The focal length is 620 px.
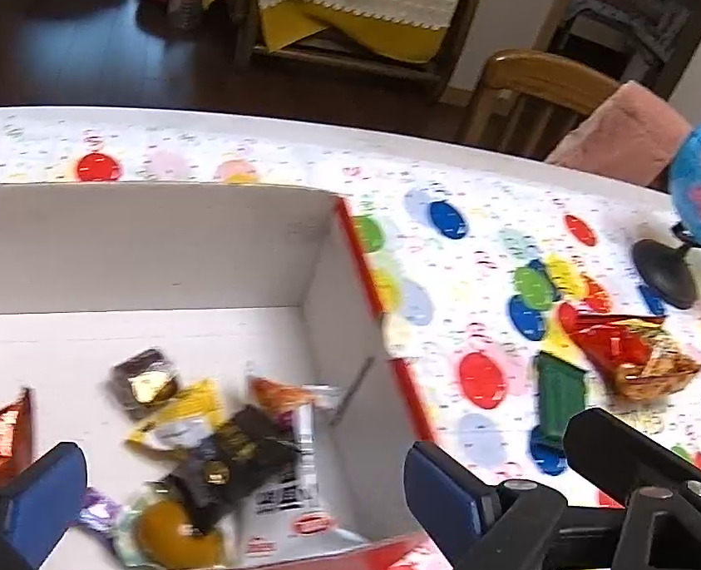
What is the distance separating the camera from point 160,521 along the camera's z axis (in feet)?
0.947

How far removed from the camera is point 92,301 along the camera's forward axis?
38.1 centimetres

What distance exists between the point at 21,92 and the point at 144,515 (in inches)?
71.02

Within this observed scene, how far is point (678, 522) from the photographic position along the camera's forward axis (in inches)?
3.42

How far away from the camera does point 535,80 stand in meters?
0.943

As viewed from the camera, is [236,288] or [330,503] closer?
[330,503]

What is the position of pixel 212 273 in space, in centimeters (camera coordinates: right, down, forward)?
(-8.9, -0.8, 39.6)

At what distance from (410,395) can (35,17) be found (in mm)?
2371

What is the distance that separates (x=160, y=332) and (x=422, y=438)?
0.645 ft

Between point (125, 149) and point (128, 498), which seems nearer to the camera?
point (128, 498)

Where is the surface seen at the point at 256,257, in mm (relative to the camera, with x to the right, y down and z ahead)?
(-60, -18, 398)

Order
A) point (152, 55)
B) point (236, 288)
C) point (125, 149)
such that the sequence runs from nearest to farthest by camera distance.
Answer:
1. point (236, 288)
2. point (125, 149)
3. point (152, 55)

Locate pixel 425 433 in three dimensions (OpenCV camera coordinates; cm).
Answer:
(3.6, 6.9, 28.6)

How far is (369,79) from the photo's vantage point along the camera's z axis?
2231 millimetres

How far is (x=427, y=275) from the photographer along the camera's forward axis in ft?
1.705

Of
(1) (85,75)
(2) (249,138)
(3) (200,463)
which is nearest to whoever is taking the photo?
(3) (200,463)

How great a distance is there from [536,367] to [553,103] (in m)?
0.667

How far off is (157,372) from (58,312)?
3.61 inches

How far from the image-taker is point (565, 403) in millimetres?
461

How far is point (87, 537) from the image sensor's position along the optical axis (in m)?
0.292

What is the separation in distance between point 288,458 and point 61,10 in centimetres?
240.4

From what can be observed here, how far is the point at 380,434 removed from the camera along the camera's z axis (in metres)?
0.326
